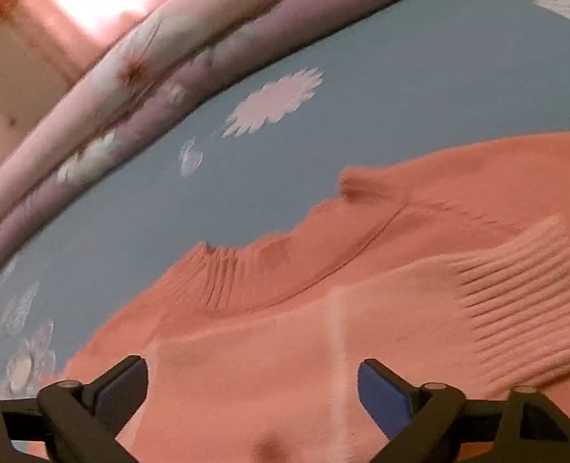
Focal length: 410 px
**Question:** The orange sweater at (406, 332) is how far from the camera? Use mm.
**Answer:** I'd say 156 mm.

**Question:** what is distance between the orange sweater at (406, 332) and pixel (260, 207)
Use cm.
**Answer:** About 19.0 cm apart.

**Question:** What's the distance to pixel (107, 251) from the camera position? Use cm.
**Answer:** 46.5 cm.

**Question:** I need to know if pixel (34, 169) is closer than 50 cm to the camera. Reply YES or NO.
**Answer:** NO.

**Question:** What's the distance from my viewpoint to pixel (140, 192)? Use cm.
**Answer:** 54.4 cm, roughly.

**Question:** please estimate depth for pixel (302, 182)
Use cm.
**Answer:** Roughly 31.5 cm.

